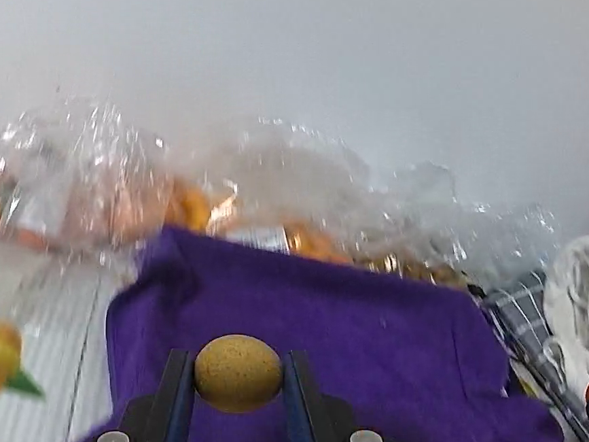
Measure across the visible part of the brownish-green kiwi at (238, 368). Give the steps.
Real size: about 2.2 cm
Edge pixels: (238, 334), (238, 412)
Size in pixels = 412 - 334 = 78 px
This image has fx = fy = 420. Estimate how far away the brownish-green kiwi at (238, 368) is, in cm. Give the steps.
Depth = focal length * real size / size in pixels = 420 * 2.2 / 78 = 11.8 cm
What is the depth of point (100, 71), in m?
0.380
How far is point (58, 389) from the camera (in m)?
0.235
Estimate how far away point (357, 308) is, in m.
0.383
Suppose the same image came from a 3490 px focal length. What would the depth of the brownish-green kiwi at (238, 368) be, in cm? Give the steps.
Depth = focal length * real size / size in pixels = 3490 * 2.2 / 78 = 98.4 cm
